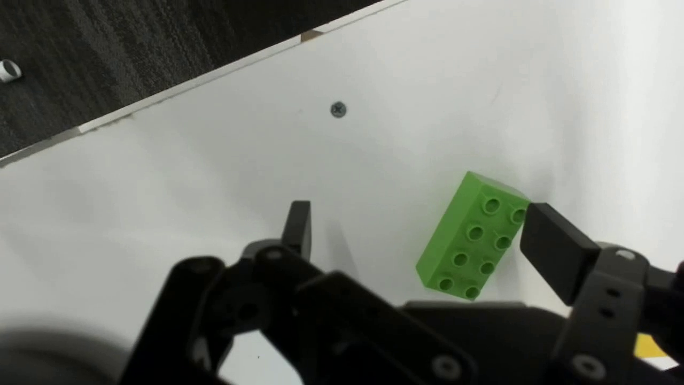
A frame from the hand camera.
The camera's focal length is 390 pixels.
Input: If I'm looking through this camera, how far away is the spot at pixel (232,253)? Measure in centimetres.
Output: 21.4
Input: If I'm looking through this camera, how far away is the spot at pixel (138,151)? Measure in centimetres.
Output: 18.7
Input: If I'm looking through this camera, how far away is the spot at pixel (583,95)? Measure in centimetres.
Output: 19.8
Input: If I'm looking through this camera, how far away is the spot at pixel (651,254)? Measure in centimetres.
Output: 24.1
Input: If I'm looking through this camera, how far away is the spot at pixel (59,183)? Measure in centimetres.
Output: 19.0
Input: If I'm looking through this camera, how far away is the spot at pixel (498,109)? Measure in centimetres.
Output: 19.7
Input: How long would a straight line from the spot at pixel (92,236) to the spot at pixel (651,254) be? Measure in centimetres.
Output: 32.1
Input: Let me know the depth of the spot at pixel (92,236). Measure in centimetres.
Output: 20.2
